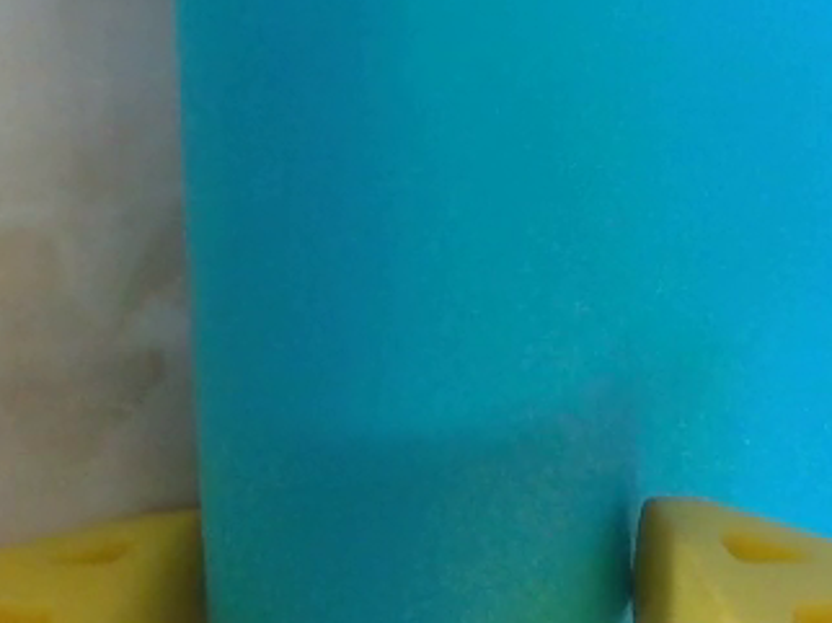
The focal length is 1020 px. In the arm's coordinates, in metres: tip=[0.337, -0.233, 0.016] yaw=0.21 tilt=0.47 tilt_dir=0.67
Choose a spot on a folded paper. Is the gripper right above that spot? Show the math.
Folded paper: at (585, 63)
Going straight down, the gripper lands at: (420, 545)
Gap right in the picture ≈ 0.015 m
Gap up in the picture ≈ 0.044 m
Picture right, in the arm's axes = (cos(yaw), sin(yaw)) = (cos(0.21), sin(0.21)) = (0.978, 0.208)
Picture up, in the arm's axes = (-sin(yaw), cos(yaw)) = (-0.208, 0.978)
Move = gap right × picture right + gap up × picture up = 0.015 × (0.978, 0.208) + 0.044 × (-0.208, 0.978) = (0.006, 0.046) m
Target = tip + move = (0.337, -0.233) + (0.006, 0.046) = (0.343, -0.187) m
Distance to move = √(0.006² + 0.046²) = 0.046 m
Lined up (within 0.02 m)? 0.046 ≥ 0.02, so no
